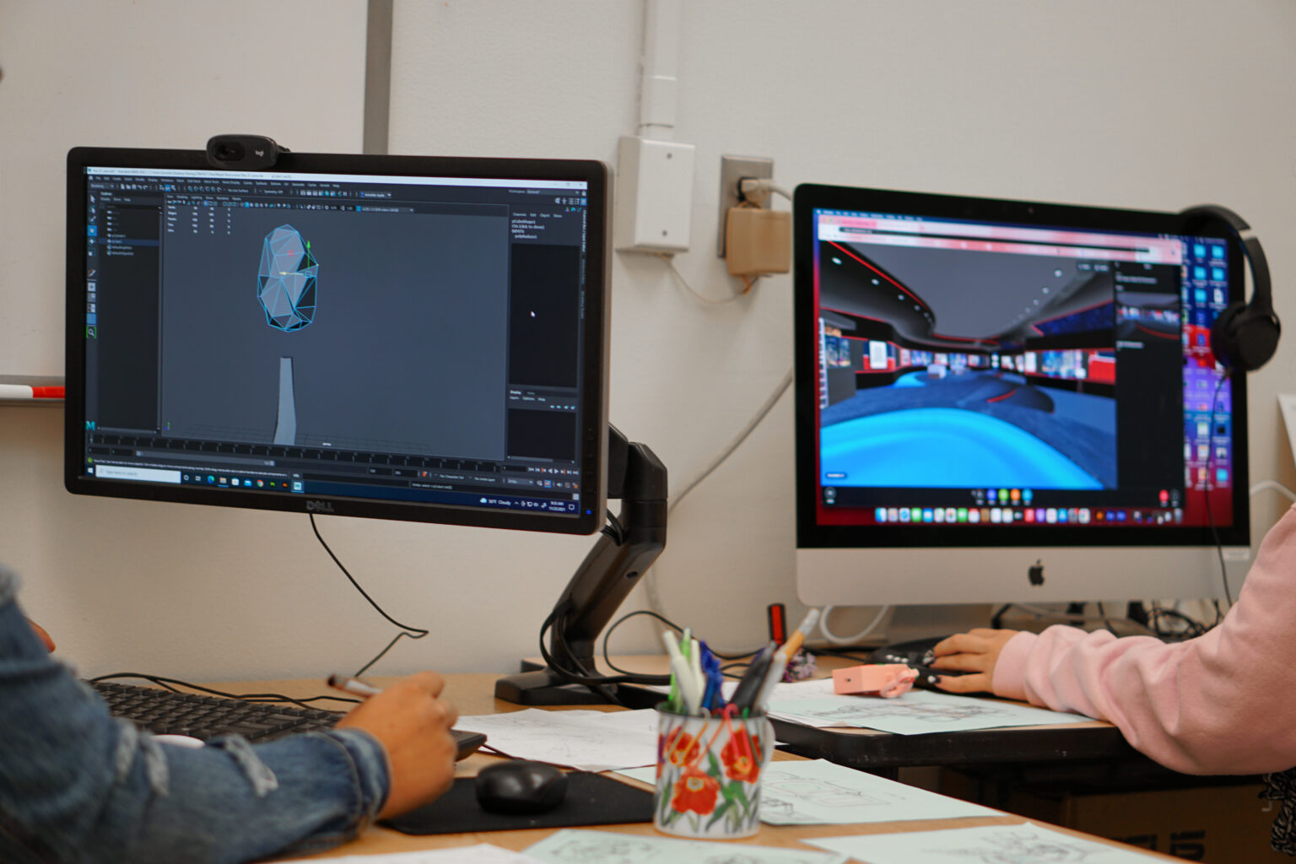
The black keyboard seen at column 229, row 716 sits 147 centimeters from the camera.
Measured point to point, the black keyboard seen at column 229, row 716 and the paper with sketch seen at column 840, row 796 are 50 centimeters apart.
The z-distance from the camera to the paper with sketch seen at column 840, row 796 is 140 centimeters.
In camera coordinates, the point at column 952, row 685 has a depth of 176 centimeters.
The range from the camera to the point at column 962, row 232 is 199 centimeters.
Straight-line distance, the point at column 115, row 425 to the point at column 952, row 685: 83 centimeters.
